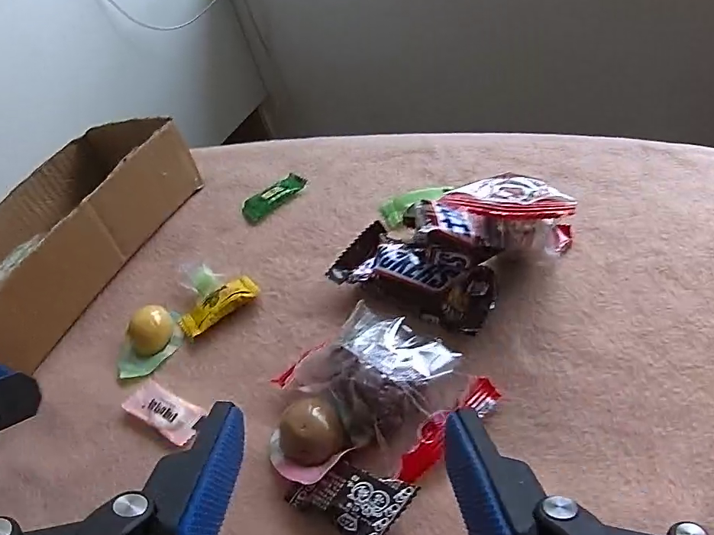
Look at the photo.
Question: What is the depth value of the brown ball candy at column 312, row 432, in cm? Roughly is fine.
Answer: Estimated at 17 cm.

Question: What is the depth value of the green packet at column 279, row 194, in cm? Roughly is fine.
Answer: Estimated at 32 cm.

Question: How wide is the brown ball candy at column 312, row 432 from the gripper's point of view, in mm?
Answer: It measures about 25 mm.

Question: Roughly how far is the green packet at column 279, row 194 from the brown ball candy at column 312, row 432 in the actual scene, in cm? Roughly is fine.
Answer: It comes to 19 cm.

